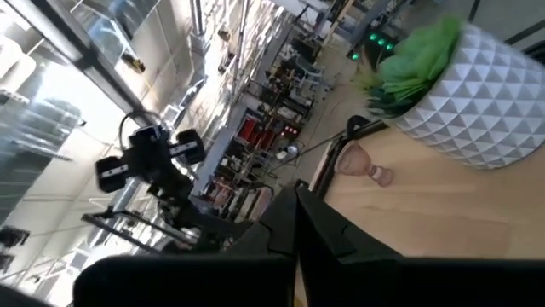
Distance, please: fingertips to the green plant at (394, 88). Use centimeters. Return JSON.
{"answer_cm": 23.3}
